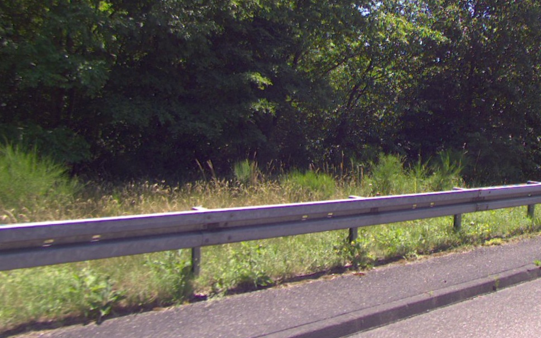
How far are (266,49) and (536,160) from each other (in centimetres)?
1006

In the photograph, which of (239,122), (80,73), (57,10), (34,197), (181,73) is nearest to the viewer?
(34,197)

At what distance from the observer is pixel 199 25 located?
11198 millimetres

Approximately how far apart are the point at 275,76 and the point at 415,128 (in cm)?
712

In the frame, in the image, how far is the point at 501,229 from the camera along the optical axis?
7596 mm

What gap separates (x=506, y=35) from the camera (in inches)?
676

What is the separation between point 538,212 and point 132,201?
6.42m

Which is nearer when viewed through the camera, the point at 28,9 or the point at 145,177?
the point at 145,177

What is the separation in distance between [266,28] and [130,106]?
12.7 ft

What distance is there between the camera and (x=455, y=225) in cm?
750

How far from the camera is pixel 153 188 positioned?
36.4 ft

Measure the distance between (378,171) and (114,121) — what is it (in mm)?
5877

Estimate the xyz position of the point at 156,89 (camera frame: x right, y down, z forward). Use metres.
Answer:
(-2.91, -1.97, 14.50)

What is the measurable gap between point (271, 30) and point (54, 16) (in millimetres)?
5332

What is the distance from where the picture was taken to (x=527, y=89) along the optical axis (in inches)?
650

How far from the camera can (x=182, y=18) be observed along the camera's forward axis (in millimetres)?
11840

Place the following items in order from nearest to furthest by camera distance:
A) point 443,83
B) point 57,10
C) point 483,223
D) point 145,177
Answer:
point 483,223, point 57,10, point 145,177, point 443,83

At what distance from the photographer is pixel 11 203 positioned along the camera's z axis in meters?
7.82

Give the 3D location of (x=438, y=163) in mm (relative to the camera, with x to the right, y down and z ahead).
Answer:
(4485, -124, 14442)

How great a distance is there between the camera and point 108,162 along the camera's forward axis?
13119mm

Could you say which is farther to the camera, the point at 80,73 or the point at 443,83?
the point at 443,83

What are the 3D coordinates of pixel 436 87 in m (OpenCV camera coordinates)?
(5.41, -2.55, 17.47)

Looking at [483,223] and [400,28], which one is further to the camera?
[400,28]
